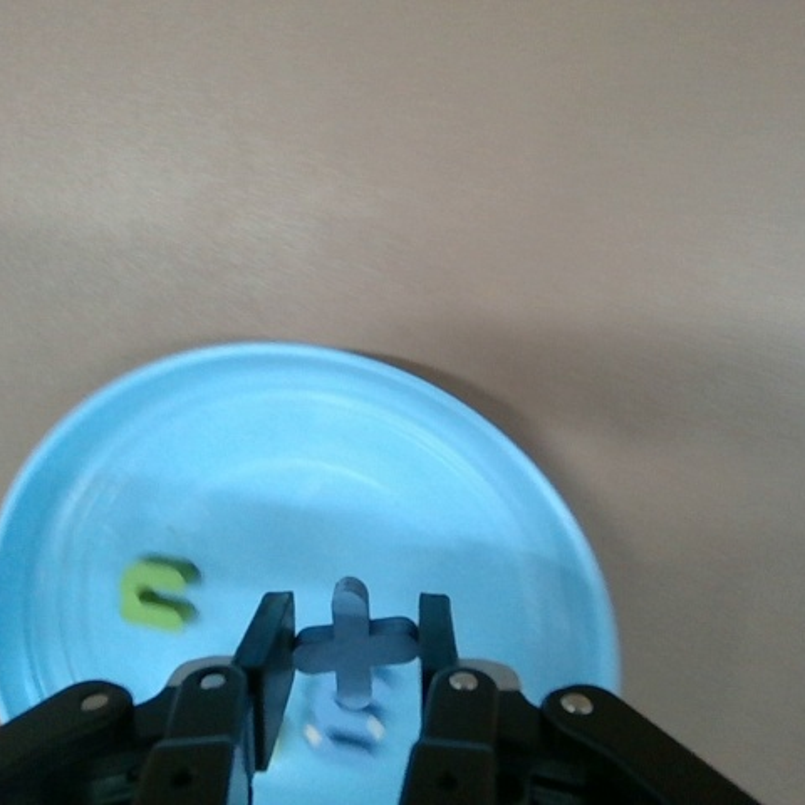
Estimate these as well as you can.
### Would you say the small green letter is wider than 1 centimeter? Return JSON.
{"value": true}

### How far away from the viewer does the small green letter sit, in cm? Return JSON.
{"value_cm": 22.1}

